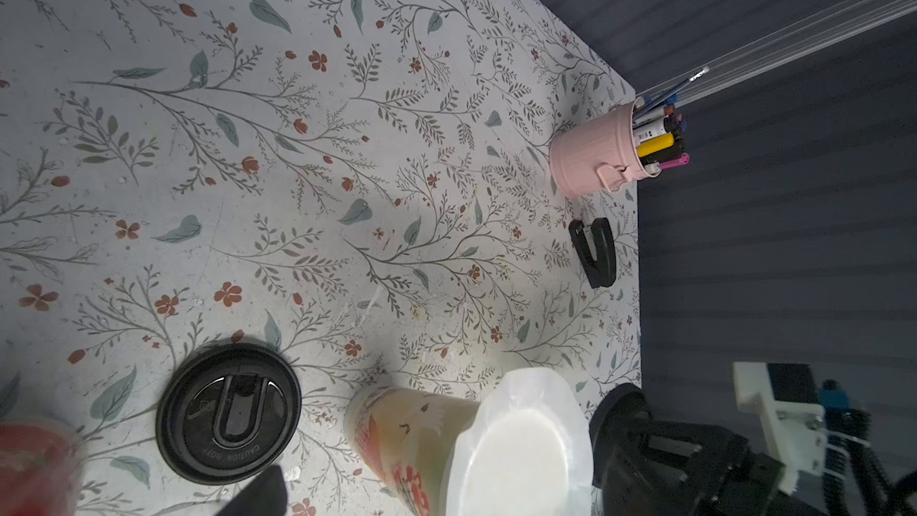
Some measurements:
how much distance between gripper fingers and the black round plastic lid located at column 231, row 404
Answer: about 20.1 centimeters
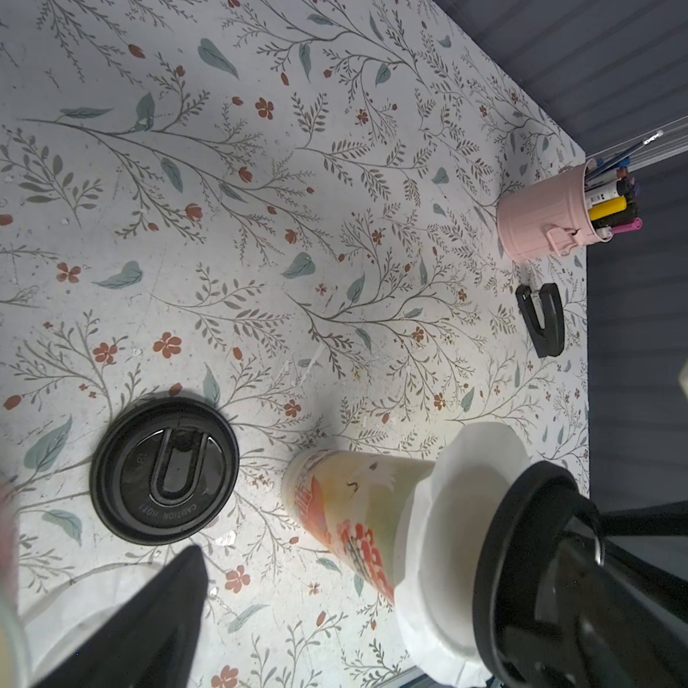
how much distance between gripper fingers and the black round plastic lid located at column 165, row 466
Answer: about 20.4 centimeters
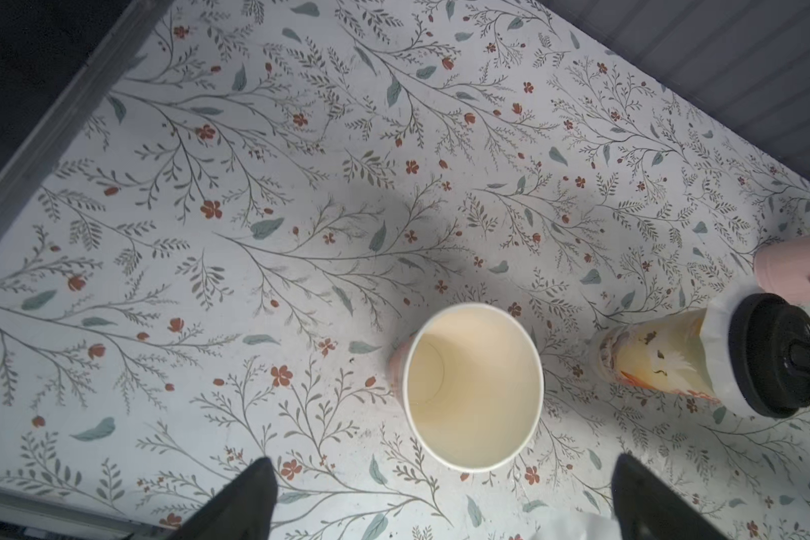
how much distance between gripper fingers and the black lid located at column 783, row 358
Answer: about 29.0 centimeters
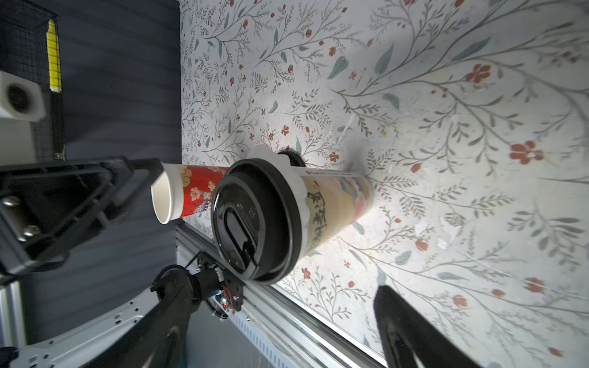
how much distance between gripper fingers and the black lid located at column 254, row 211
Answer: about 5.5 centimeters
